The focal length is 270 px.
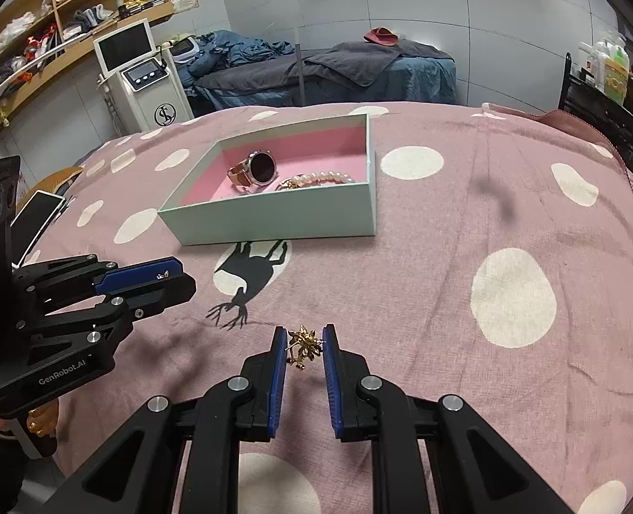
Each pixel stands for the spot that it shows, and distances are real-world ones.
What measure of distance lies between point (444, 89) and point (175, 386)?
113.3 cm

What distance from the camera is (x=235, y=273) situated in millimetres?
212

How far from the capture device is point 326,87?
76.5 cm

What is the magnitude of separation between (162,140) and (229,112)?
0.549ft

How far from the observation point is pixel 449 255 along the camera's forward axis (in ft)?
0.561

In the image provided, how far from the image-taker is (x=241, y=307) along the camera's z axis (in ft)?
0.603

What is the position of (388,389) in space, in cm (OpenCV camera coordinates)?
(2.3, 4.1, 7.3)

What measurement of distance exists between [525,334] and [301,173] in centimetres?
26.4

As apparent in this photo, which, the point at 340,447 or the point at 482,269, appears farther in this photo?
the point at 482,269

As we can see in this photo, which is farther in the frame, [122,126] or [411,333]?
[122,126]

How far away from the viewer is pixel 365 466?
95mm

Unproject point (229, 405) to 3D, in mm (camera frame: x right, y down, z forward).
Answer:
(-25, 43, 65)

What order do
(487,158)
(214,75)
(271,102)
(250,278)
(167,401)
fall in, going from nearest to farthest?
1. (167,401)
2. (250,278)
3. (487,158)
4. (271,102)
5. (214,75)

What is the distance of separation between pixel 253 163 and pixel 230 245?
9.8 centimetres

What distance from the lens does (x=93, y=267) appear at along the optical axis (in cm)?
12.7

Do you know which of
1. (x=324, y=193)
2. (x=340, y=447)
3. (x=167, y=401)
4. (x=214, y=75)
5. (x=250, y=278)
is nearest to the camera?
(x=167, y=401)

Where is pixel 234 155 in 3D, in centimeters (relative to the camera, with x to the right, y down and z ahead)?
(-10.9, -13.6, 32.6)

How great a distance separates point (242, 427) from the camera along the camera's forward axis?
6.2cm

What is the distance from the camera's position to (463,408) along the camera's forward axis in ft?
0.199

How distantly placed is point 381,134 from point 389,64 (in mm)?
570

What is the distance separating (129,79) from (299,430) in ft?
5.324

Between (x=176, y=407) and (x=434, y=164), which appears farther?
(x=434, y=164)

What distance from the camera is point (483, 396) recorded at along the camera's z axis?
0.103 meters
